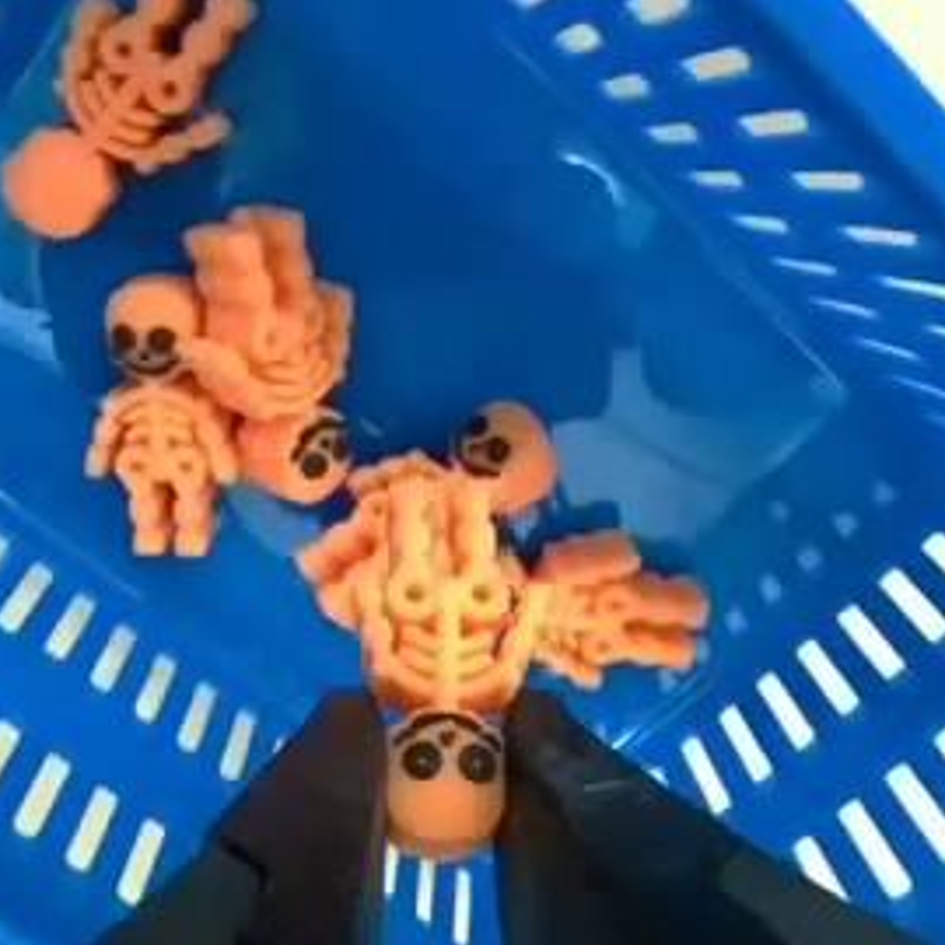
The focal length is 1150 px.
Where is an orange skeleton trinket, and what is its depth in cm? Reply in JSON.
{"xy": [131, 82], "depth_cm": 12.7}
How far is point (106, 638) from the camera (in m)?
0.157
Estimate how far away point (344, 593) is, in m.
0.141
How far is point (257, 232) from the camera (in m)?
0.130
